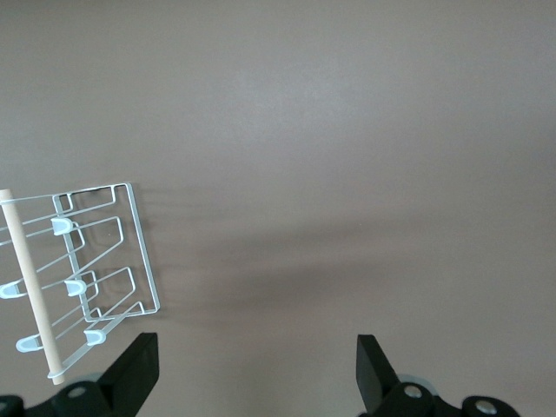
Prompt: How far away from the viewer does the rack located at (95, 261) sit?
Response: approximately 54.9 centimetres

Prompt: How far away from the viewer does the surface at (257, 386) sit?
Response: approximately 60.1 centimetres

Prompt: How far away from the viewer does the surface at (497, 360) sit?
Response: approximately 57.0 centimetres

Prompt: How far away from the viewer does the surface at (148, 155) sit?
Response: approximately 54.0 centimetres

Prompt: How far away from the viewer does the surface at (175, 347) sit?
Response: approximately 59.6 centimetres

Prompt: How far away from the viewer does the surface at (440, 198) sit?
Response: approximately 52.9 centimetres

